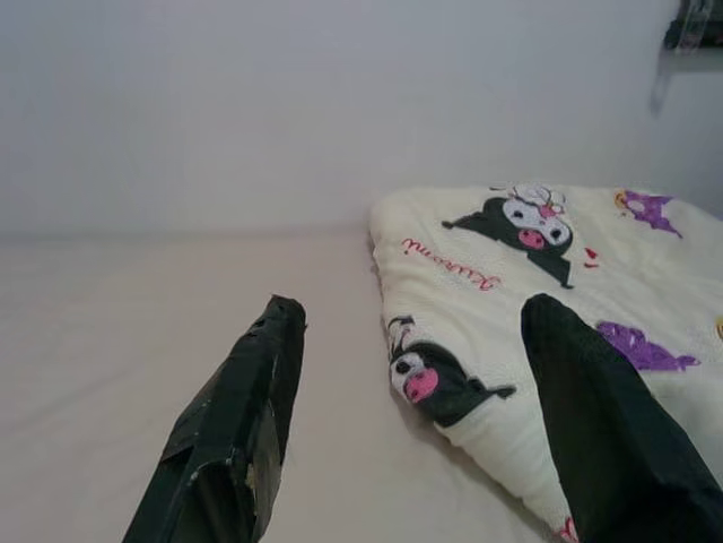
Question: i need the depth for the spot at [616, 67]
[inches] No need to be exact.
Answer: It's 32in away.

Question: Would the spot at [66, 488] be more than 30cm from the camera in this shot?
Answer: yes

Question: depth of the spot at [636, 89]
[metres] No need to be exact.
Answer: That's 0.84m.

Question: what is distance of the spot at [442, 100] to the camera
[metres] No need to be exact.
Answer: Somewhere near 0.80m.

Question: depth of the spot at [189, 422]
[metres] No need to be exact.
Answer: I'd say 0.07m.

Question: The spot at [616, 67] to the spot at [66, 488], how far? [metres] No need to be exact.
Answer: Somewhere around 1.01m.

